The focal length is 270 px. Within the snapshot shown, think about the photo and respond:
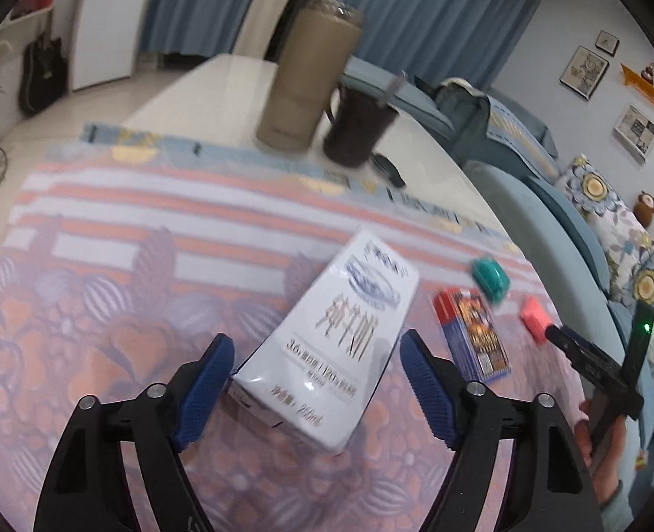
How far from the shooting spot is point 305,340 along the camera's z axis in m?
0.111

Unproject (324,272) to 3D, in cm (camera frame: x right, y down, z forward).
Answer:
(-0.1, 0.4, 14.1)

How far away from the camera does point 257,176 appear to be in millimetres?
232

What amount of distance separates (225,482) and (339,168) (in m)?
0.321

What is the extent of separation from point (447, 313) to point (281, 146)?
23.8 centimetres

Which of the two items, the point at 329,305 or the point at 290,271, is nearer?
the point at 329,305

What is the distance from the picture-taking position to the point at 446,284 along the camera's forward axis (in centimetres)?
24.6

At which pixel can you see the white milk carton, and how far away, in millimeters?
(332,345), 116 millimeters

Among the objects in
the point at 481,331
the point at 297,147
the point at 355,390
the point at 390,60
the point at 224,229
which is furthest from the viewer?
the point at 390,60

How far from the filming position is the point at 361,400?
0.343ft

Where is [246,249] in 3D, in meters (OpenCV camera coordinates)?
(-0.055, -0.011, 0.176)

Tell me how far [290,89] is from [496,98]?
217.9 centimetres

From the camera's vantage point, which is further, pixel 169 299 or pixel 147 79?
pixel 147 79

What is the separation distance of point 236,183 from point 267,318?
127mm

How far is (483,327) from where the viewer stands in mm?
204

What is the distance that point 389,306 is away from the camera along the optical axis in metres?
0.147

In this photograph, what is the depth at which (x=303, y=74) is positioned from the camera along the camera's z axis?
0.692 feet

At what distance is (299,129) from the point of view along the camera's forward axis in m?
0.262
